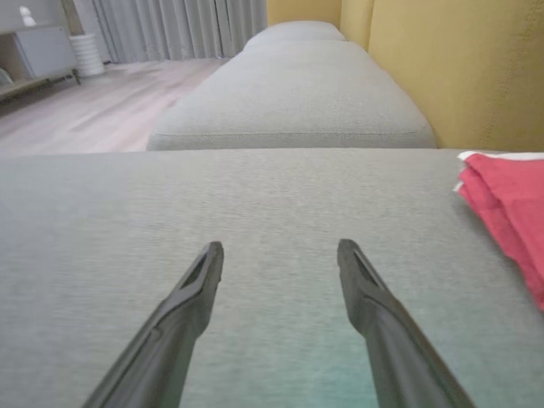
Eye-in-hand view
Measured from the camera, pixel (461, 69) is 48.7 centimeters away.
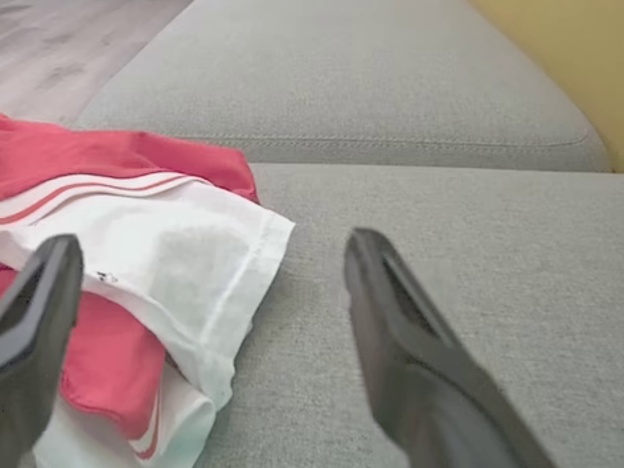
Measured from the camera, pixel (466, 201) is 42.0 centimeters away.
